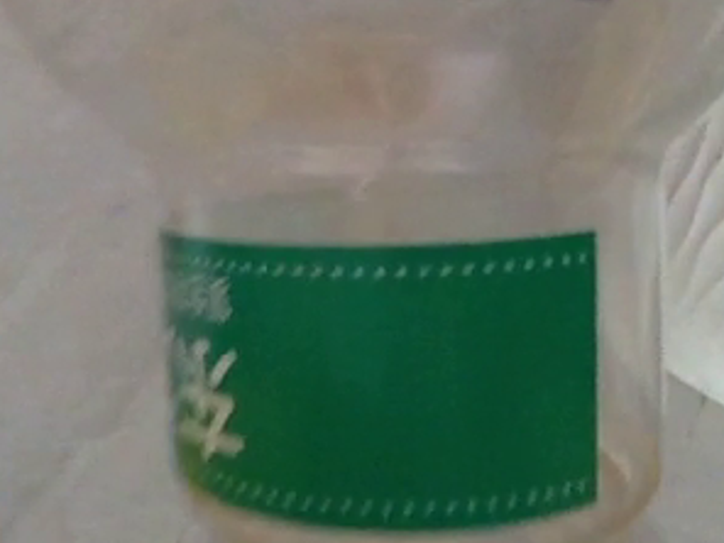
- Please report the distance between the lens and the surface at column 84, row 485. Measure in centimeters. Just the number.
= 38.4
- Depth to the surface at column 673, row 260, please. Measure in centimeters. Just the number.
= 39.3
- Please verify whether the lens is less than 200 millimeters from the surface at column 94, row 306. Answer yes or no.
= No
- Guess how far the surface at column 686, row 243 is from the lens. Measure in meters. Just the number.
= 0.380
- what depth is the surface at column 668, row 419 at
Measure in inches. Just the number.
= 16.7
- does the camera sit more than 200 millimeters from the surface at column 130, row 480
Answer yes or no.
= Yes
